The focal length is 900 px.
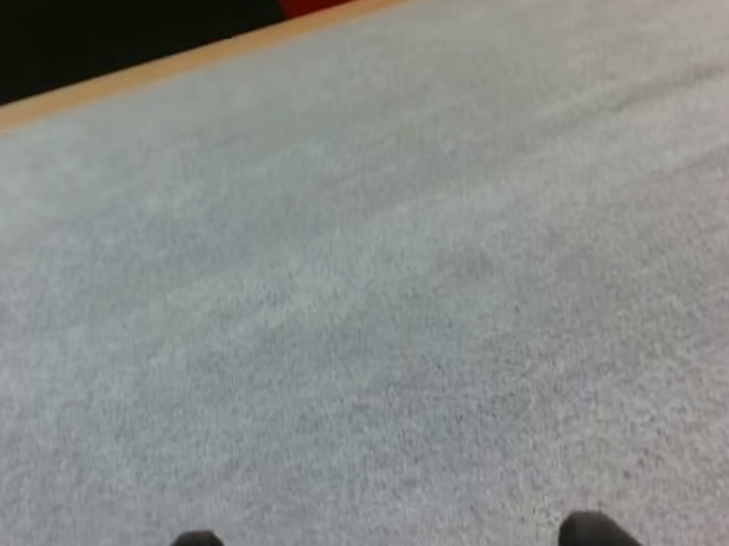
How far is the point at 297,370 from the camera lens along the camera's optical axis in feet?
1.47

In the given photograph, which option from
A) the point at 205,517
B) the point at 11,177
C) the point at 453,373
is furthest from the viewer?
the point at 11,177

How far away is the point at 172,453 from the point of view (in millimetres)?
415

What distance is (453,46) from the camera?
27.12 inches

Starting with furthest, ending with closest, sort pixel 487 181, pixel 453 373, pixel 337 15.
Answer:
pixel 337 15 → pixel 487 181 → pixel 453 373

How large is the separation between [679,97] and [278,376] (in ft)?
1.11

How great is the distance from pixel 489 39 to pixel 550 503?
0.42 meters

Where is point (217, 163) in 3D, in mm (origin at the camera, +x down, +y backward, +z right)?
(-72, -598, -97)

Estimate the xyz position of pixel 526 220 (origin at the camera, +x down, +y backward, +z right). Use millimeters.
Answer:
(-30, -521, 92)

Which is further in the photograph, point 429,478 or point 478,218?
point 478,218

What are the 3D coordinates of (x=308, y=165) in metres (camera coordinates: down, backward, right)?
(-0.069, -0.586, -0.036)

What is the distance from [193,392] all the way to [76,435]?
0.191 feet

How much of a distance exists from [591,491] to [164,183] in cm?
34.0

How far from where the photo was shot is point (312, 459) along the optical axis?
1.325 ft

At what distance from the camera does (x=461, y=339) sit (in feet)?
1.49

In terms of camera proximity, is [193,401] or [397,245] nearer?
[193,401]

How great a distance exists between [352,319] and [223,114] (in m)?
0.24

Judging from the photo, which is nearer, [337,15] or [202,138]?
[202,138]

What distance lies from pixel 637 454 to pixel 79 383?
0.887 feet

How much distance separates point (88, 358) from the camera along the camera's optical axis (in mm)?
467

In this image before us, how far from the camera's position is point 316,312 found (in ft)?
1.57

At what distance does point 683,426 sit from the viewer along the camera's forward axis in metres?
0.40

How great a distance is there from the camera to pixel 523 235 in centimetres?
51.1
